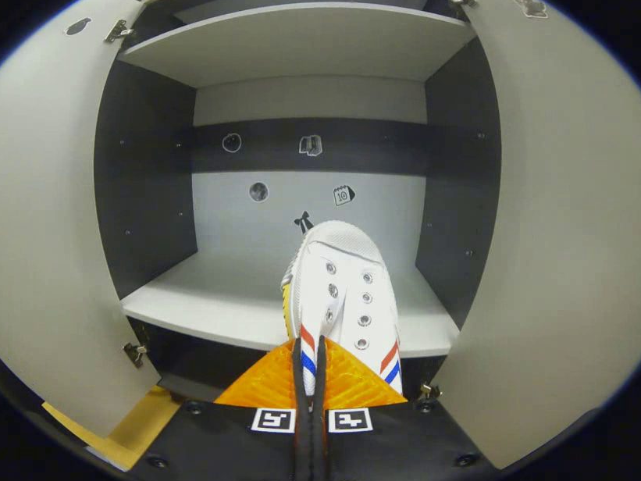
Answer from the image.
Operator: What's the distance from my viewpoint to the shoe cabinet at [308, 96] (centimetres)? Tell me briefly.
Robot: 42.4 cm or so.
Operator: Give the depth of point [449, 175] relative to the camera. Use centimetres. Answer in a sentence.
Robot: That's 34.1 cm.
Operator: depth from camera for point [173, 218]
Use centimetres. Tell me briefly.
Robot: About 44.2 cm.
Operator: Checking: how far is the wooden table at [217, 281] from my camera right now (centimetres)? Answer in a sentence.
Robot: No wooden table in view, so I can't say.
